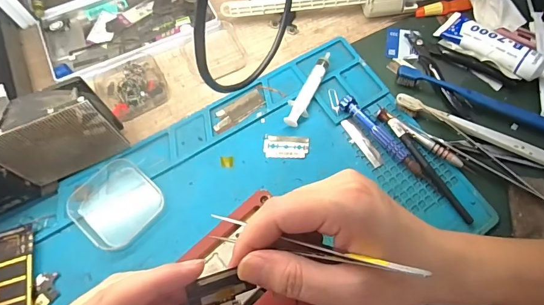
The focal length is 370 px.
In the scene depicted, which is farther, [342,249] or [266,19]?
[266,19]

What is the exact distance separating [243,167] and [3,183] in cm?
18.4

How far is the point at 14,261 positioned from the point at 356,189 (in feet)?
0.974

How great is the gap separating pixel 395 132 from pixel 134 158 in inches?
9.69

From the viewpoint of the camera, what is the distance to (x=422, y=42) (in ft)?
1.259

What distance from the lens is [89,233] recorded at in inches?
13.53

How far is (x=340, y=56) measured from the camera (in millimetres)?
393

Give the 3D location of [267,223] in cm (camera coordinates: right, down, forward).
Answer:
(-0.1, 3.8, 21.0)

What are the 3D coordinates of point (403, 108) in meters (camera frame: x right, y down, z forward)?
(0.132, -0.044, 0.357)

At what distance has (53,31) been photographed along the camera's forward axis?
0.447 meters

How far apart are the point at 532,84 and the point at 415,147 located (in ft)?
0.508

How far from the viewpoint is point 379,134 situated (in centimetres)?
34.8

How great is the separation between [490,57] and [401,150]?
0.475 ft

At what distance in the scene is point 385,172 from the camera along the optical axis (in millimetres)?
344

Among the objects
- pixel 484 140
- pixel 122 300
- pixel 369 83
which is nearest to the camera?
pixel 122 300

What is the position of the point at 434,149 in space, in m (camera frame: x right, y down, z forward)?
(0.154, -0.003, 0.338)

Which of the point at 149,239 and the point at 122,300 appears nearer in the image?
the point at 122,300

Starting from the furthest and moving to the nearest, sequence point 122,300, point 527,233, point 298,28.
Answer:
1. point 298,28
2. point 527,233
3. point 122,300

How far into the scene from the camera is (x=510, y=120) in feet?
1.138

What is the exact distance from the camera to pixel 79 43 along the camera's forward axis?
441mm

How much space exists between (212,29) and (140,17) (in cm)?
8.5

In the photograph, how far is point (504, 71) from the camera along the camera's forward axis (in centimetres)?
36.3

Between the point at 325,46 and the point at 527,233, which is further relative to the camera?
the point at 325,46
